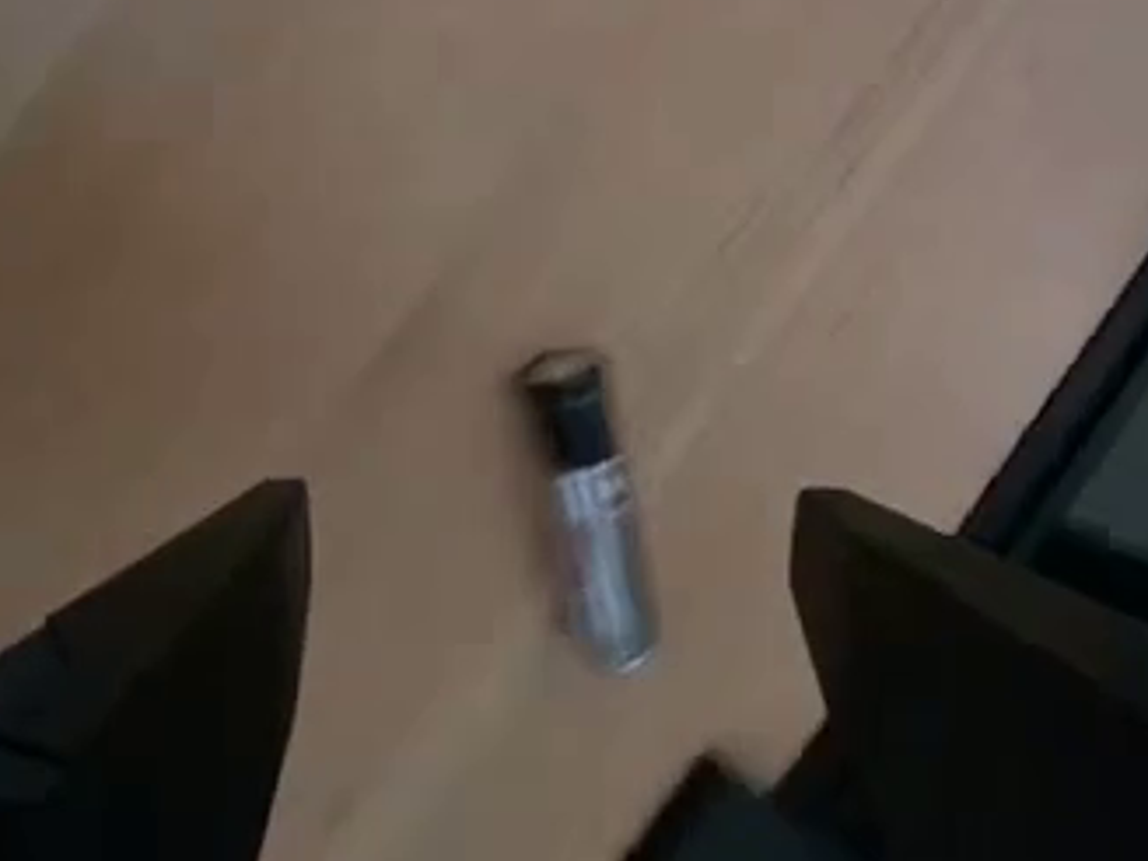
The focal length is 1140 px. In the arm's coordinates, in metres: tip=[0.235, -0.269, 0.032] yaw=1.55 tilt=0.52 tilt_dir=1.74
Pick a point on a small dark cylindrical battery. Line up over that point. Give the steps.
Small dark cylindrical battery: at (565, 386)
Going straight down, the gripper lands at: (399, 435)
Offset right in the image ≈ 0.020 m
Offset up in the image ≈ 0.004 m
Image right, in the arm's axes = (cos(yaw), sin(yaw)) = (cos(1.55), sin(1.55)) = (0.021, 1.000)
Image up, in the arm's axes = (-sin(yaw), cos(yaw)) = (-1.000, 0.021)
Move = offset right · image right + offset up · image up = 0.020 · (0.021, 1.000) + 0.004 · (-1.000, 0.021) = (-0.004, 0.020) m
New position = tip + move = (0.235, -0.269) + (-0.004, 0.020) = (0.231, -0.249) m
Length of the move = √((-0.004)² + 0.020²) = 0.02040 m
Lined up before moving (within 0.02 m)? 0.02040 ≥ 0.02, so no
